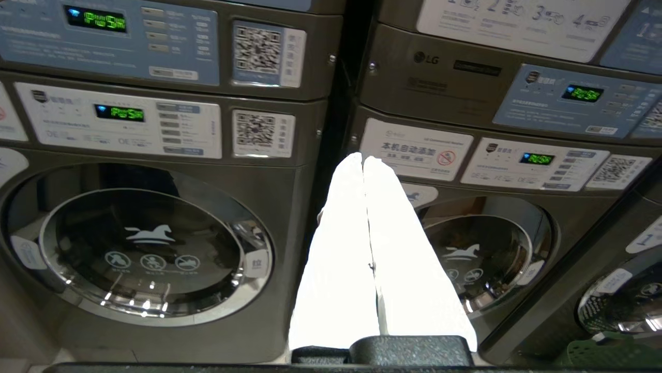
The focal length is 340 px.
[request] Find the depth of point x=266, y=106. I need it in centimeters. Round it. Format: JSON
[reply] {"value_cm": 54}
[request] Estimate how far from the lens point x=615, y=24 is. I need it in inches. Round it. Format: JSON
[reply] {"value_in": 19}
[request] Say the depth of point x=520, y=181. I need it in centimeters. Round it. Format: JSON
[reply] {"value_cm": 68}
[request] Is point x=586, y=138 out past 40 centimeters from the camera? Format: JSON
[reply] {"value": true}
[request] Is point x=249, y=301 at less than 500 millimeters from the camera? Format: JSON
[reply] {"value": false}
